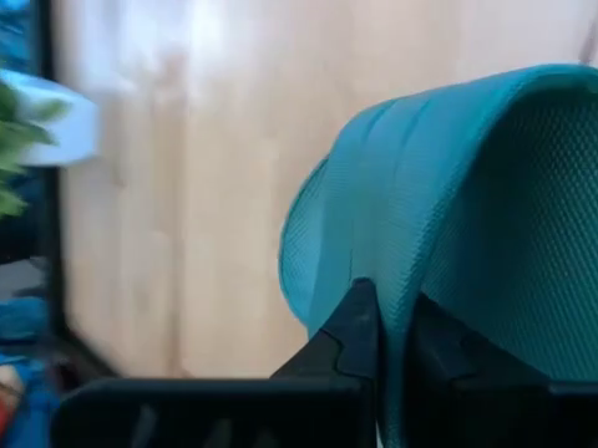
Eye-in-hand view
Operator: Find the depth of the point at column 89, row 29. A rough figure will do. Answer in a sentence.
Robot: In this image, the depth of the point at column 89, row 29 is roughly 37 cm.
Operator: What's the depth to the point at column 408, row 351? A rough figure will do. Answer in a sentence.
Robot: Seen from the camera, the point at column 408, row 351 lies at a depth of 7 cm.
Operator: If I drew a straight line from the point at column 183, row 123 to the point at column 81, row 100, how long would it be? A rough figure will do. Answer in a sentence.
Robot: The estimated distance from the point at column 81, row 100 to the point at column 183, row 123 is 15 cm.
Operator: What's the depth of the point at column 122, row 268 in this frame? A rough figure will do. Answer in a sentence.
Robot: The depth of the point at column 122, row 268 is 37 cm.
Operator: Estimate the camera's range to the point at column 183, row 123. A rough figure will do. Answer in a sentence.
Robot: The z-distance from the camera to the point at column 183, row 123 is 28 cm.
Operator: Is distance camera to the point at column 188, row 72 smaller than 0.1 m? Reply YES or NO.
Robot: NO
